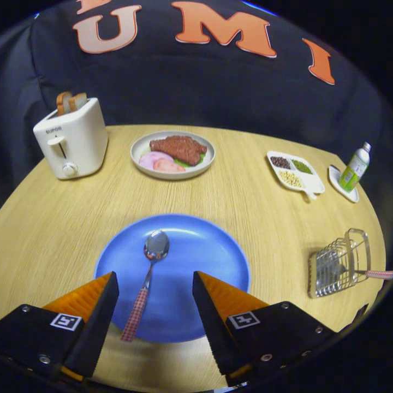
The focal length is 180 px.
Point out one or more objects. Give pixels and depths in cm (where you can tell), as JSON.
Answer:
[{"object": "white toaster", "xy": [73, 139], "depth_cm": 26.3}, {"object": "wooden table", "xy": [47, 230], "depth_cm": 23.5}, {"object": "green bottle", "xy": [354, 167]}, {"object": "small saucer", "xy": [336, 178]}]

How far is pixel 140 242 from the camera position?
24.3 centimetres

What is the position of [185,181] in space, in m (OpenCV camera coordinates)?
(-0.023, -0.036, 0.372)

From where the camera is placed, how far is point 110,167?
38.5 cm

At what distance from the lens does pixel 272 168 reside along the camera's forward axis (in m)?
0.45

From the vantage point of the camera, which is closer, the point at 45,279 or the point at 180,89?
the point at 45,279

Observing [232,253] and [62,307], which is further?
[232,253]

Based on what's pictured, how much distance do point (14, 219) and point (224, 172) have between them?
49.6cm

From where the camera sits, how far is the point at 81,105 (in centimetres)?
29.6

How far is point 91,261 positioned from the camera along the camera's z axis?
0.22 meters

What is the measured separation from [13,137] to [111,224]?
0.71 metres

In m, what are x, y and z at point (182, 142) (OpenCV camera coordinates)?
(-0.030, -0.155, 0.431)

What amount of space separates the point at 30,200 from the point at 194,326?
43.0 centimetres

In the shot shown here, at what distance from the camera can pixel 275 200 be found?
1.177 feet

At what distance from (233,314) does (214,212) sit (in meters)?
0.24

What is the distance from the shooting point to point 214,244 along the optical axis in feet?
0.84

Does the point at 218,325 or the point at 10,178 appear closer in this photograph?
the point at 218,325

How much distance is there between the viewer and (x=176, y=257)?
0.777ft
